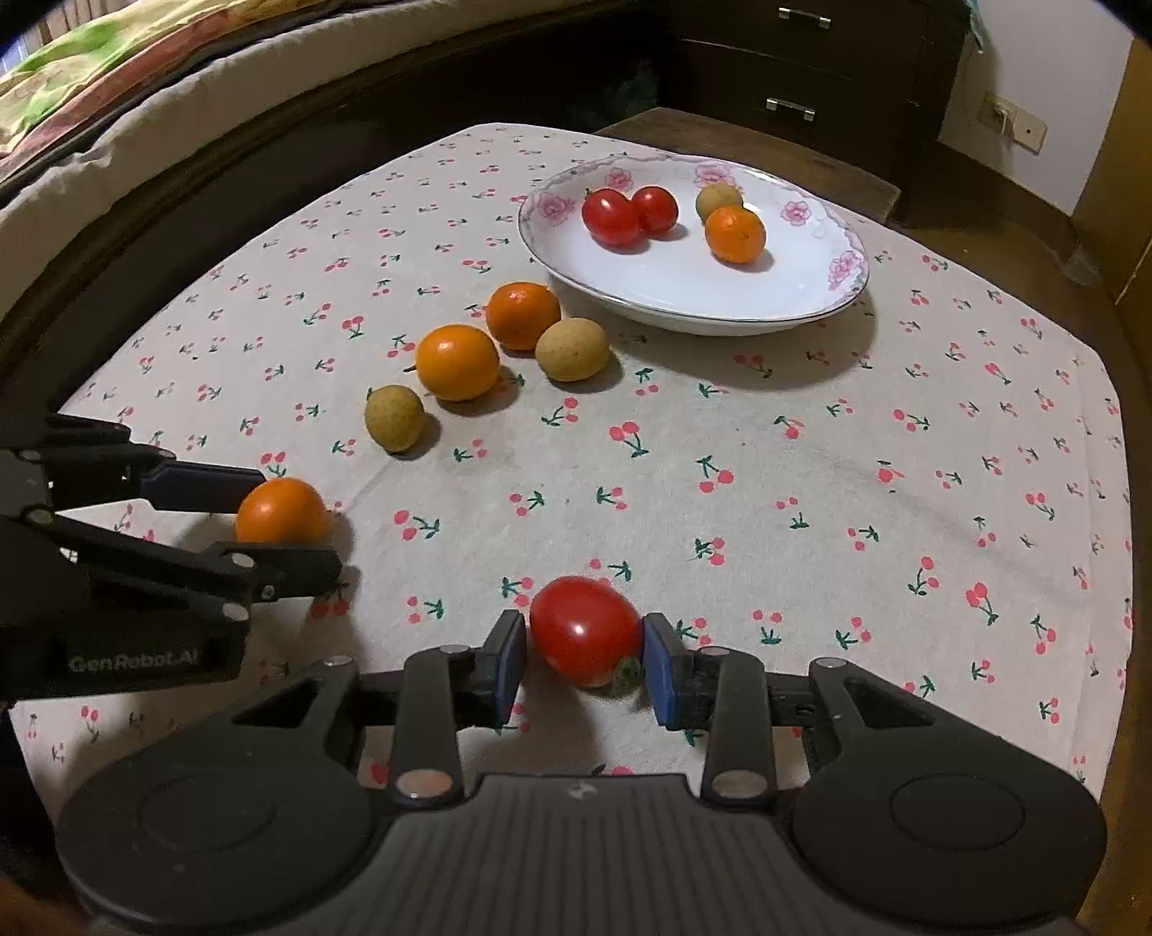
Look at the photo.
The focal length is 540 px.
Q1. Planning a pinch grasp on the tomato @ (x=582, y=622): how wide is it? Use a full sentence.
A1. The real width of the tomato @ (x=582, y=622) is roughly 0.026 m.

